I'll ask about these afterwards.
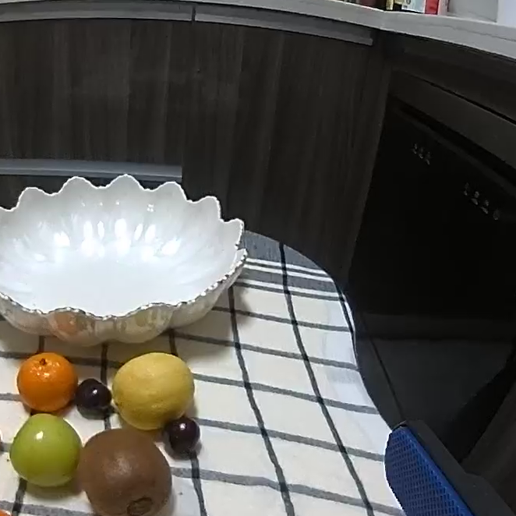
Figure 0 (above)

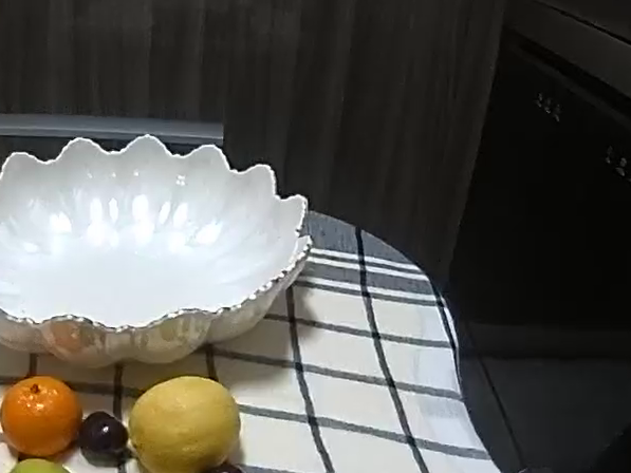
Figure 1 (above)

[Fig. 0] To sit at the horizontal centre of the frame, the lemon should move right.
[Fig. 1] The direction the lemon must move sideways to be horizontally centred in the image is right.
